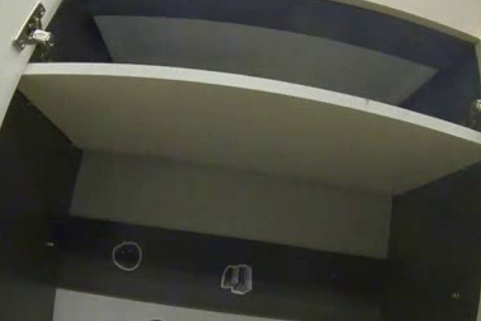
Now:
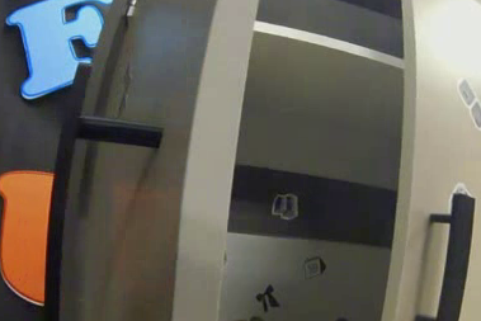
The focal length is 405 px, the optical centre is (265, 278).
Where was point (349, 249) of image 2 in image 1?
out of view
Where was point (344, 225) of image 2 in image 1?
[305, 301]
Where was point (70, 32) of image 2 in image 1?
hidden
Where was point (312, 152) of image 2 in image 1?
[272, 215]
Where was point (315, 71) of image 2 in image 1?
[227, 117]
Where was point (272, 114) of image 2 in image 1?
[224, 173]
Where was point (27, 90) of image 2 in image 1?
hidden
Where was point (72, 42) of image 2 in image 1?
hidden
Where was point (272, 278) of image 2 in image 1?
out of view
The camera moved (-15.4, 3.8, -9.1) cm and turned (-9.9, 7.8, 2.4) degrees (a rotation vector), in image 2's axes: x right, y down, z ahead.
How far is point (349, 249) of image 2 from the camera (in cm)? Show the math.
In image 1: out of view, so can't triangulate
Estimated depth ≈ 70.1 cm
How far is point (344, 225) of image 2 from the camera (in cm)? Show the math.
In image 1: (305, 301)
Lens distortion: too large to triangulate
Estimated depth ≈ 69.0 cm
